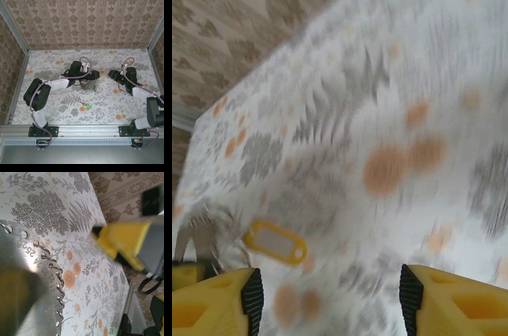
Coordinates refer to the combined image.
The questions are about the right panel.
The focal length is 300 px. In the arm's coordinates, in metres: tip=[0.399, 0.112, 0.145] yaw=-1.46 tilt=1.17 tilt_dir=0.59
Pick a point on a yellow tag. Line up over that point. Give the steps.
Yellow tag: at (275, 243)
Going straight down, the gripper lands at: (498, 301)
Gap right in the picture ≈ -0.229 m
Gap up in the picture ≈ 0.080 m
Picture right, in the arm's axes = (cos(yaw), sin(yaw)) = (cos(-1.46), sin(-1.46)) = (0.111, -0.994)
Picture up, in the arm's axes = (-sin(yaw), cos(yaw)) = (0.994, 0.111)
Move = gap right × picture right + gap up × picture up = -0.229 × (0.111, -0.994) + 0.080 × (0.994, 0.111) = (0.054, 0.237) m
Target = tip + move = (0.399, 0.112) + (0.054, 0.237) = (0.453, 0.349) m
Length of the move = √(0.054² + 0.237²) = 0.243 m
Already lined up (within 0.02 m)? 0.243 ≥ 0.02, so no
